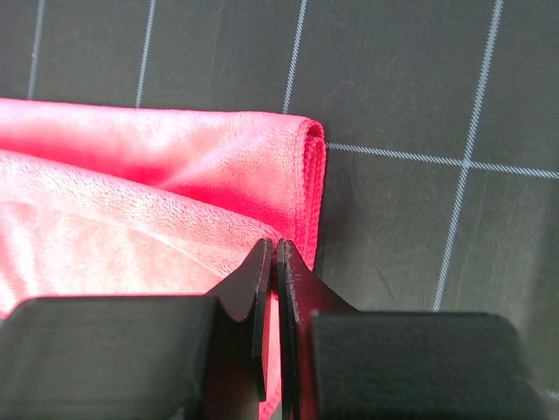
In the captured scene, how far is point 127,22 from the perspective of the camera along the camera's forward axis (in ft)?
0.797

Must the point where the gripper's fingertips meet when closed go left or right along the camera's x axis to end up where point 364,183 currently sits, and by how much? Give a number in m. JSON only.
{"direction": "right", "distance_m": 0.051}

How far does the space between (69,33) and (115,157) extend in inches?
5.39

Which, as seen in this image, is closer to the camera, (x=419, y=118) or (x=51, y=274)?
(x=419, y=118)

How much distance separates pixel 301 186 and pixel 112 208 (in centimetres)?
9.4

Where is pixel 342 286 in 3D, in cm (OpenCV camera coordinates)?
(3.6, 4.5, 19.9)

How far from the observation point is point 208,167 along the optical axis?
17.2 cm

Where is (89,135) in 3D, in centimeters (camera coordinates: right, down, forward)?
(-11.5, -4.5, 20.5)

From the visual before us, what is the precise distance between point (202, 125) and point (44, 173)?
0.289 feet

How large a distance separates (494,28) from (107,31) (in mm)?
251

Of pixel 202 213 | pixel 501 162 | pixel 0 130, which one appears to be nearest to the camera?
pixel 202 213

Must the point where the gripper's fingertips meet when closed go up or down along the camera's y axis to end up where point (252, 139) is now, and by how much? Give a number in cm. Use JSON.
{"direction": "up", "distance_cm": 5.1}

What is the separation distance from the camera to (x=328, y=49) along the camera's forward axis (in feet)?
0.658

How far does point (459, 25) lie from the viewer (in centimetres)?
18.0

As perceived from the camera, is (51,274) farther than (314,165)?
Yes

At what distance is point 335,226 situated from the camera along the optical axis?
7.87 inches

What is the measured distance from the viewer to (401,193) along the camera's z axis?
0.621 feet

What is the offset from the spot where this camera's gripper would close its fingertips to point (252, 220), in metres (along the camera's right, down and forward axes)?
(-0.010, -0.013, 0.003)

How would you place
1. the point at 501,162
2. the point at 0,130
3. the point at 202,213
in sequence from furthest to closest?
the point at 0,130 → the point at 501,162 → the point at 202,213

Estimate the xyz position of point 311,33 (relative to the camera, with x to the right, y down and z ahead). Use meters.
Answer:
(0.018, -0.105, 0.204)

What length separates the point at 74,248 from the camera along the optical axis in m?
0.221

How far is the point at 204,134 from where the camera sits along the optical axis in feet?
0.572

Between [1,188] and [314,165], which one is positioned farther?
[1,188]

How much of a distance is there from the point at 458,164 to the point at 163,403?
0.616 ft

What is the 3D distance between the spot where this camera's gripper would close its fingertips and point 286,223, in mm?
18

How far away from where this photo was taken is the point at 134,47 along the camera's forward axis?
9.48 inches

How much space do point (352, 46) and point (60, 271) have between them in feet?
0.780
